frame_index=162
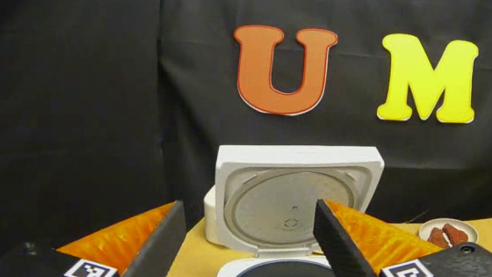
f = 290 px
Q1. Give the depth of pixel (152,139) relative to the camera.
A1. 85.4 centimetres

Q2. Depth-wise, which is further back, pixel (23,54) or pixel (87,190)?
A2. pixel (87,190)

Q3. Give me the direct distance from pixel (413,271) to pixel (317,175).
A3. 27.4 centimetres

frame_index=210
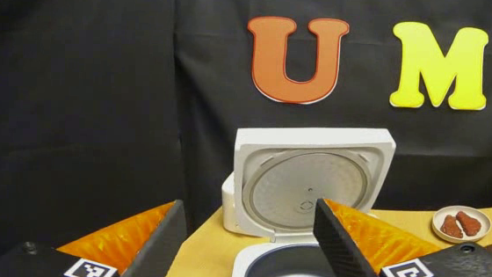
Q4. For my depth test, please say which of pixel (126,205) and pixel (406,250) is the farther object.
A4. pixel (126,205)

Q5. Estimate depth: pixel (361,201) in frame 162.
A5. 37.7 centimetres

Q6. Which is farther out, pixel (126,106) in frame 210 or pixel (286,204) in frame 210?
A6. pixel (126,106) in frame 210

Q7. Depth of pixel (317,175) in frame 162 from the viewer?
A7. 34.3 centimetres

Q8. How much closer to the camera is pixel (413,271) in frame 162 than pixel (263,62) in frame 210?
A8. 74.5 centimetres

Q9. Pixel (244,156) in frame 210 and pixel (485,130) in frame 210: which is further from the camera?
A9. pixel (485,130) in frame 210

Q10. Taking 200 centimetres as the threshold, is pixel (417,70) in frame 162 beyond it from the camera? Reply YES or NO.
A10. NO

